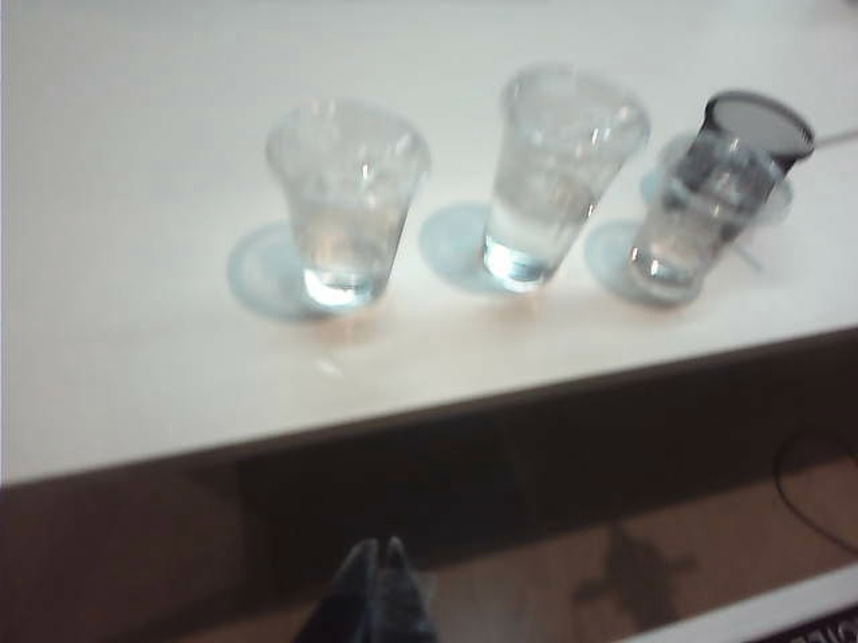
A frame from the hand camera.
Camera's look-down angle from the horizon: 52 degrees
